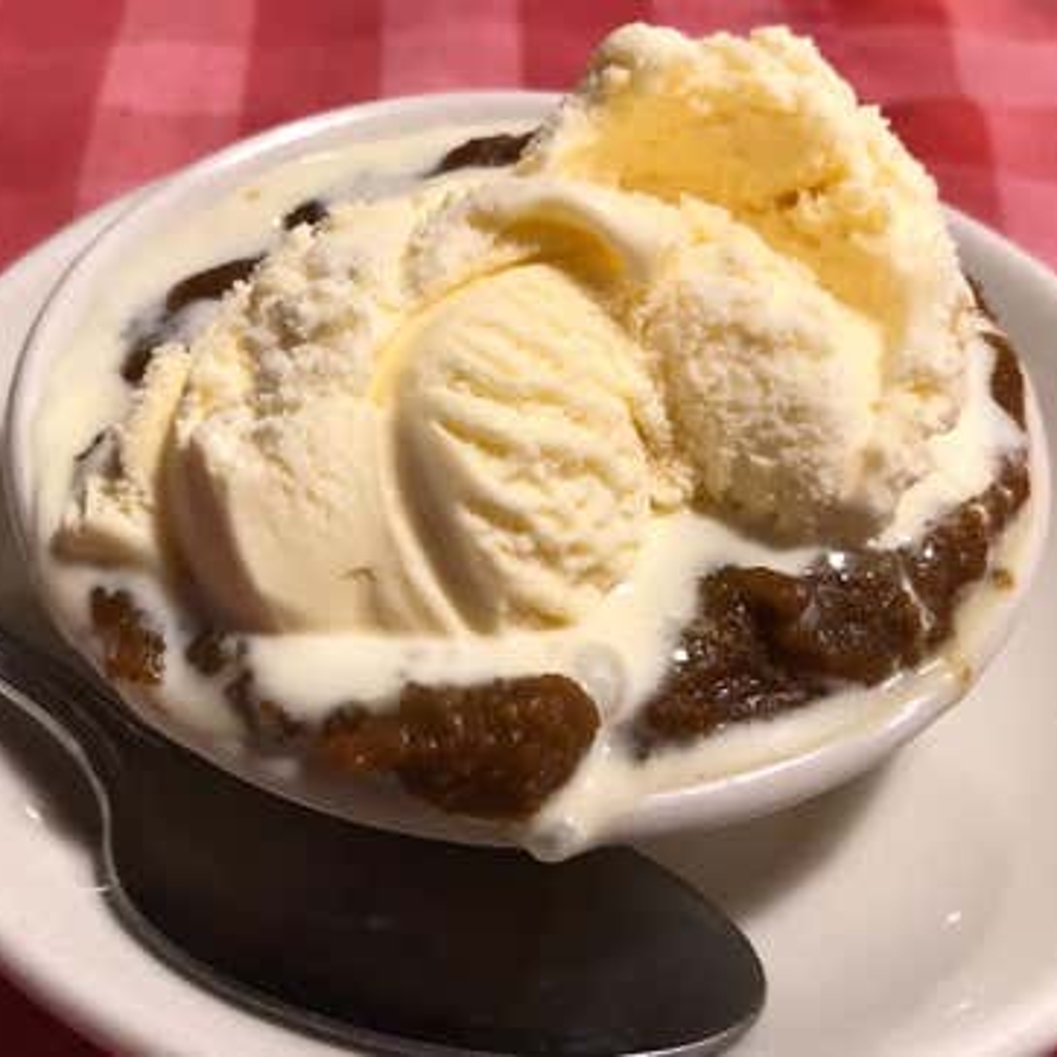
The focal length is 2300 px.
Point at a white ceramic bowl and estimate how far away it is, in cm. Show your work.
Pixel: (383, 804)
Edge pixels: (77, 261), (892, 751)
Span in the image = sqrt((892 - 77)**2 + (751 - 261)**2) = 951 px
Physical span ~ 10.5 cm
Distance from the camera = focal length * physical span / span in the image = 2300 * 10.5 / 951 = 25.4 cm
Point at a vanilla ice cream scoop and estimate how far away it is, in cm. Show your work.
Pixel: (559, 360)
Edge pixels: (68, 553), (935, 211)
Span in the image = sqrt((935 - 68)**2 + (553 - 211)**2) = 932 px
Physical span ~ 10.2 cm
Distance from the camera = focal length * physical span / span in the image = 2300 * 10.2 / 932 = 25.2 cm
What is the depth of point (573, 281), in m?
0.26
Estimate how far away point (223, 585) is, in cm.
24.4
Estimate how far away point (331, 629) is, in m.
0.24
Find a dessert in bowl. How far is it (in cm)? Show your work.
Pixel: (535, 448)
Edge pixels: (10, 474), (1035, 421)
Span in the image = sqrt((1035 - 10)**2 + (474 - 421)**2) = 1026 px
Physical span ~ 11.2 cm
Distance from the camera = focal length * physical span / span in the image = 2300 * 11.2 / 1026 = 25.1 cm
